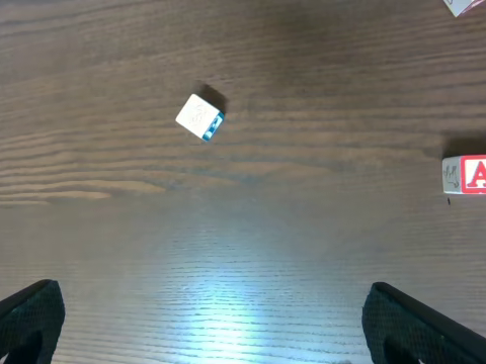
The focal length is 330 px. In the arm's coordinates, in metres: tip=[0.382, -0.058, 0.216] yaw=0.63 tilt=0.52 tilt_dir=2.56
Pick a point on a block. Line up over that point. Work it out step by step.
Block: at (199, 116)
Spot straight below the gripper: (254, 225)
Error right in the picture ≈ -0.048 m
Error up in the picture ≈ 0.099 m
Picture right, in the arm's axes = (cos(yaw), sin(yaw)) = (cos(0.63), sin(0.63)) = (0.808, 0.589)
Picture up, in the arm's axes = (-sin(yaw), cos(yaw)) = (-0.589, 0.808)
Move = error right × picture right + error up × picture up = -0.048 × (0.808, 0.589) + 0.099 × (-0.589, 0.808) = (-0.097, 0.052) m
New position = tip + move = (0.382, -0.058) + (-0.097, 0.052) = (0.285, -0.006) m
Length of the move = √((-0.097)² + 0.052²) = 0.110 m
Lined up before the move (within 0.02 m)? 0.110 ≥ 0.02, so no
